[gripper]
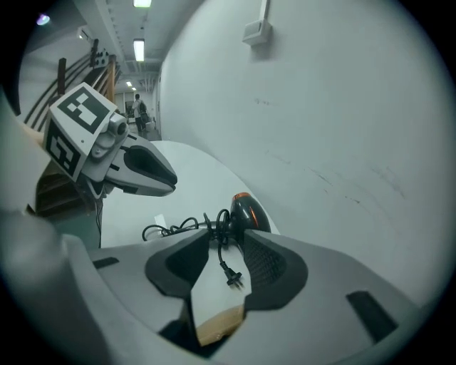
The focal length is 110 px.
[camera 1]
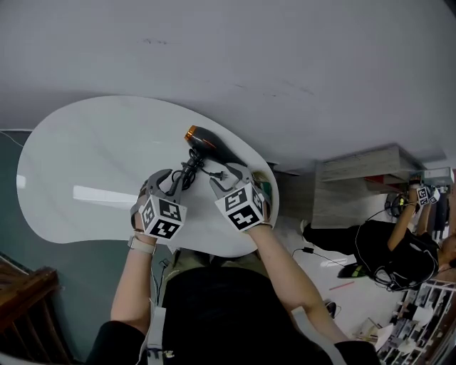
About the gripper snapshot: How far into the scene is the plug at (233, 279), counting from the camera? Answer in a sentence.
The plug at (233, 279) lies at roughly 16.6 cm from the camera.
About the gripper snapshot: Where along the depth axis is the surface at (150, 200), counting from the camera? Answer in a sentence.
The camera's distance to the surface at (150, 200) comes out to 30.5 cm.
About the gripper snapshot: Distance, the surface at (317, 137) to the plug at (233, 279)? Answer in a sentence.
Between the surface at (317, 137) and the plug at (233, 279), the distance is 37.2 cm.
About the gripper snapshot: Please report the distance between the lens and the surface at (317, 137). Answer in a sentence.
Looking through the camera, the surface at (317, 137) is about 21.3 cm away.
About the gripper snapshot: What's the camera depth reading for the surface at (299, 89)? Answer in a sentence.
The surface at (299, 89) sits 20.4 cm from the camera.
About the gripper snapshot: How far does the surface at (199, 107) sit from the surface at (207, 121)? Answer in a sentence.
Measured in 3D, the distance from the surface at (207, 121) to the surface at (199, 107) is 14.6 cm.
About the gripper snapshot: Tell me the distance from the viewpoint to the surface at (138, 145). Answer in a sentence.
The camera sees the surface at (138, 145) at a depth of 12.8 cm.
